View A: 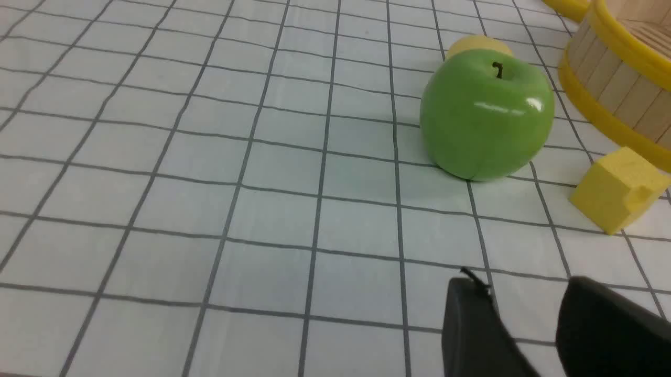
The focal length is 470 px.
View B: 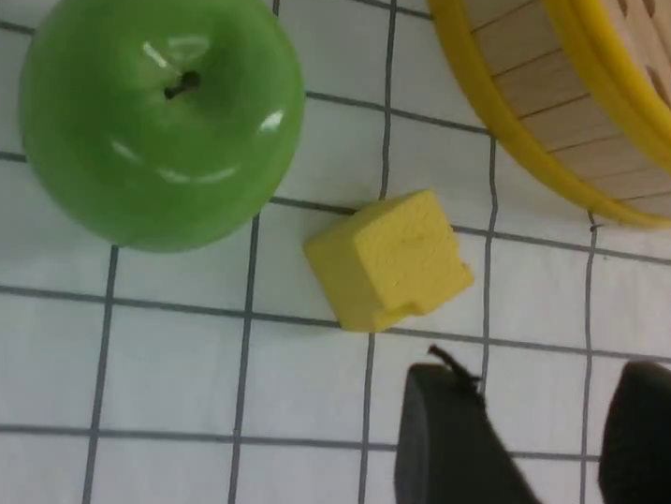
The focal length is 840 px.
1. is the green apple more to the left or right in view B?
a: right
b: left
b
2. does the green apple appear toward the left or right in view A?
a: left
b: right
b
